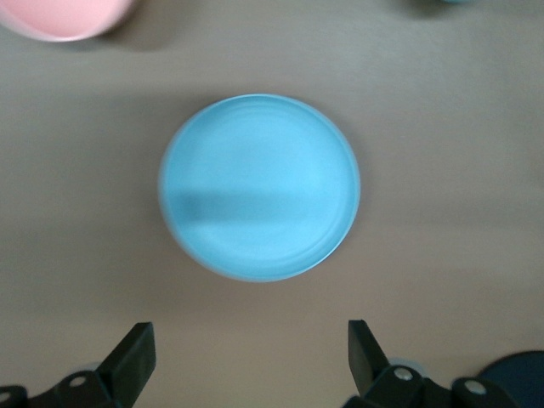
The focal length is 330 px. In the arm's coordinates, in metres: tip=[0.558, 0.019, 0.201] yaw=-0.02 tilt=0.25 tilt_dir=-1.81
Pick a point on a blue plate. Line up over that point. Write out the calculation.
Blue plate: at (259, 178)
Where the gripper would land: (272, 192)
Error right in the image ≈ -0.013 m
Error up in the image ≈ 0.017 m
Image right, in the arm's axes = (cos(yaw), sin(yaw)) = (cos(-0.02), sin(-0.02)) = (1.000, -0.020)
Image up, in the arm's axes = (-sin(yaw), cos(yaw)) = (0.020, 1.000)
Move = error right · image right + error up · image up = -0.013 · (1.000, -0.020) + 0.017 · (0.020, 1.000) = (-0.013, 0.017) m
Target = tip + move = (0.558, 0.019) + (-0.013, 0.017) = (0.545, 0.036) m
Distance to move = √((-0.013)² + 0.017²) = 0.021 m
Lined up to begin with (within 0.02 m)? 0.021 ≥ 0.02, so no
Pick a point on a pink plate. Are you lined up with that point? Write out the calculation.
Pink plate: at (46, 20)
Where the gripper would land: (272, 192)
Error right in the image ≈ -0.200 m
Error up in the image ≈ 0.167 m
Image right, in the arm's axes = (cos(yaw), sin(yaw)) = (cos(-0.02), sin(-0.02)) = (1.000, -0.020)
Image up, in the arm's axes = (-sin(yaw), cos(yaw)) = (0.020, 1.000)
Move = error right · image right + error up · image up = -0.200 · (1.000, -0.020) + 0.167 · (0.020, 1.000) = (-0.197, 0.171) m
Target = tip + move = (0.558, 0.019) + (-0.197, 0.171) = (0.361, 0.190) m
Distance to move = √((-0.197)² + 0.171²) = 0.261 m
Lined up (within 0.02 m)? 0.261 ≥ 0.02, so no
